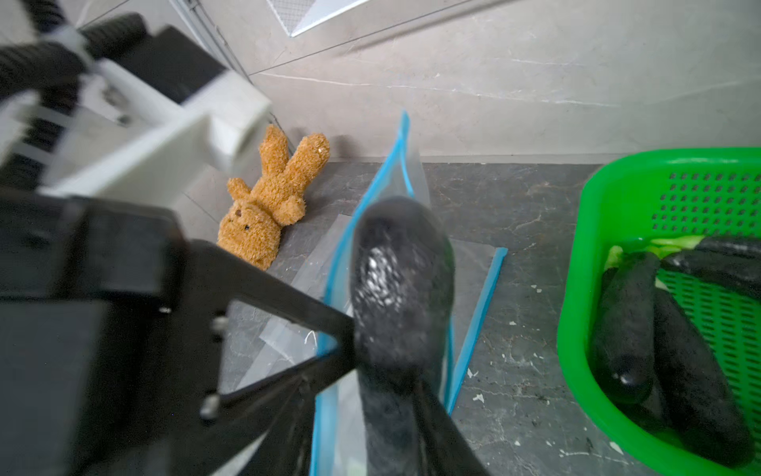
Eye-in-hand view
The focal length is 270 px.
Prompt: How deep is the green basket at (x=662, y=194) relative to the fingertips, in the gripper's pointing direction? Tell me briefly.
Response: Looks like 204 mm.

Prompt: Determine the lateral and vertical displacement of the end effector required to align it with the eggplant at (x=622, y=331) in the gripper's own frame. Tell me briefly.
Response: You'd move 210 mm to the right and 74 mm down.

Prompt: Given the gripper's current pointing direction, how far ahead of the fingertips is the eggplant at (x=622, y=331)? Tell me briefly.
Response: 104 mm.

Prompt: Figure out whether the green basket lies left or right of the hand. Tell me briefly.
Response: Going by the photo, right.

